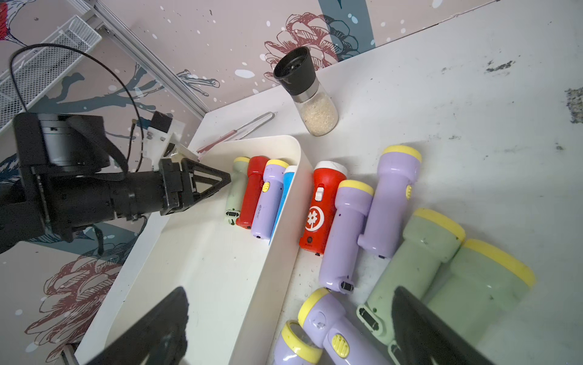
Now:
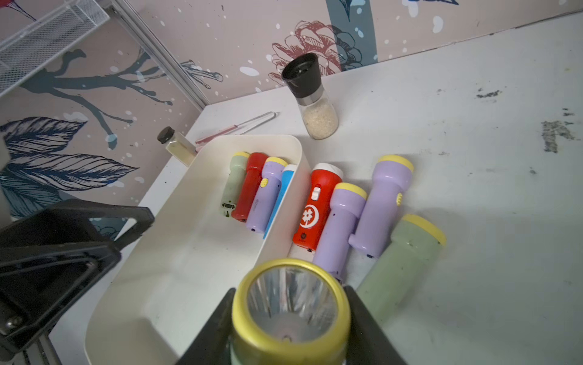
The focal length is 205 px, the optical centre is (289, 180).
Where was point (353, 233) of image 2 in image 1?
[362, 233]
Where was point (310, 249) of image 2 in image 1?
[317, 253]
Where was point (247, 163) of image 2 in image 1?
[248, 168]
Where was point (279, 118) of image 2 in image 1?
[278, 117]
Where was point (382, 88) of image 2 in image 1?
[382, 74]
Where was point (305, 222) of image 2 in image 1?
[310, 225]
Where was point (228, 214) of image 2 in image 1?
[233, 223]
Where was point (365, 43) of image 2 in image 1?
[360, 29]
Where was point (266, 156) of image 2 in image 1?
[266, 159]
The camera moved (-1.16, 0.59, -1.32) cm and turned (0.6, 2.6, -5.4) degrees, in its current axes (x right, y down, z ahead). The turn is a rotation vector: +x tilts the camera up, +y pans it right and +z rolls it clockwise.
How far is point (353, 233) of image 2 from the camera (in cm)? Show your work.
Same point in image 1: (362, 233)
Lens distortion: small
With the camera's turn undone = (362, 233) rotated by (-0.6, -2.6, 5.4) degrees = (347, 241)
Shift in y = 241 − 233 = 8 px, too small to triangulate
Estimated depth ≈ 25.7 cm
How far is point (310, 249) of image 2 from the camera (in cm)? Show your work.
Same point in image 1: (317, 253)
Lens distortion: small
With the camera's turn undone = (317, 253) rotated by (-0.6, -2.6, 5.4) degrees = (301, 257)
Shift in x = 301 − 310 = -9 px, too small to triangulate
Estimated depth ≈ 27.4 cm
